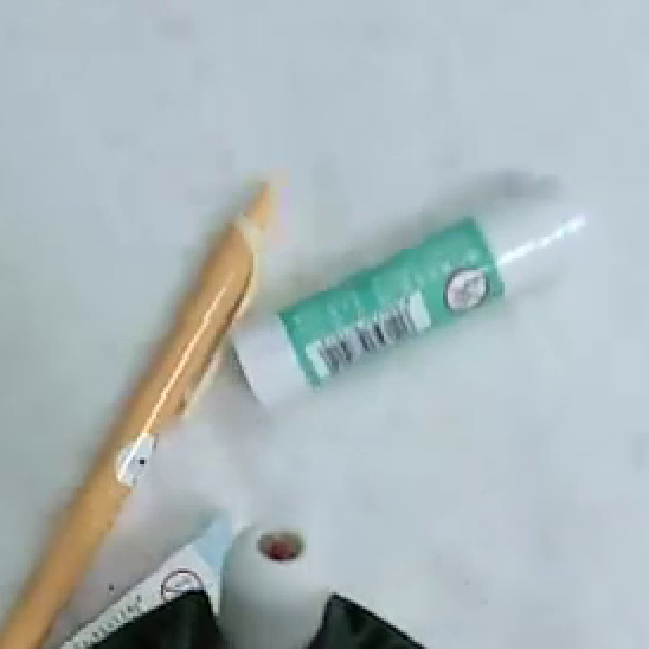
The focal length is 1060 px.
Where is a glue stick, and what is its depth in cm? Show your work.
Position in the image: (503, 247)
Endpoints: (247, 380), (572, 209)
Apparent size = sqrt((572 - 247)^2 + (380 - 209)^2) = 367 px
Physical size: about 8.9 cm
Depth = focal length * physical size / apparent size = 1060 * 8.9 / 367 = 25.7 cm
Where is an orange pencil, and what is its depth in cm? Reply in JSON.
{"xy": [214, 304], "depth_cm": 25.6}
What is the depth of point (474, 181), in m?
0.265
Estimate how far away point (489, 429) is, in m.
0.269
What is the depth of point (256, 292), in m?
0.269
